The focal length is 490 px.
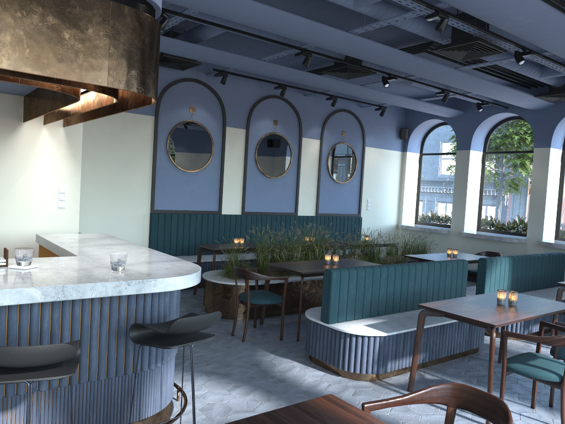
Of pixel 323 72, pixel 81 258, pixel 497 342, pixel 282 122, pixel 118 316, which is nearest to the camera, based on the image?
pixel 118 316

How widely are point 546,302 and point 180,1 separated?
445cm

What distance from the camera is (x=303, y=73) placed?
7.53m

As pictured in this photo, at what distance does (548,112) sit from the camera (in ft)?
29.0

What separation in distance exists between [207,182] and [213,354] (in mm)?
4096

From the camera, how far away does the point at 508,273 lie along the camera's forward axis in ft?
20.9

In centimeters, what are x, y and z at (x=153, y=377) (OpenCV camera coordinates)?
(-83, 107, 315)

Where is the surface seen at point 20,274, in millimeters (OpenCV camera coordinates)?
(-1463, 347, 2735)

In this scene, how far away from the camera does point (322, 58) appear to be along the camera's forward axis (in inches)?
327

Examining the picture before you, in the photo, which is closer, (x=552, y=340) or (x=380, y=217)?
(x=552, y=340)

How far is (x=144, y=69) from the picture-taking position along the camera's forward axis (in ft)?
10.1

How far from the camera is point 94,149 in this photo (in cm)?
721

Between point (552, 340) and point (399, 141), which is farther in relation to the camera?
point (399, 141)

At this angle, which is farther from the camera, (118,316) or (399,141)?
(399,141)

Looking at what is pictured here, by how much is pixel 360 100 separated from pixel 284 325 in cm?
608

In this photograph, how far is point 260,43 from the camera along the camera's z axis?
7631 millimetres

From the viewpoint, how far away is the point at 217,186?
8.51 metres

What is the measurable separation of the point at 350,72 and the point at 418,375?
4514mm

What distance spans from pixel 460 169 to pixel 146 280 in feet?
28.9

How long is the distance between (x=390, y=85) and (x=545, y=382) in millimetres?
7526

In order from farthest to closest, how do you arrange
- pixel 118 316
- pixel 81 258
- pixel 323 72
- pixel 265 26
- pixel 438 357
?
pixel 323 72 > pixel 265 26 > pixel 438 357 > pixel 81 258 > pixel 118 316

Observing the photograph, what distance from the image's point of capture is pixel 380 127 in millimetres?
10911

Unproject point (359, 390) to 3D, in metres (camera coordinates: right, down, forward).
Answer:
(0.65, 1.51, 4.14)
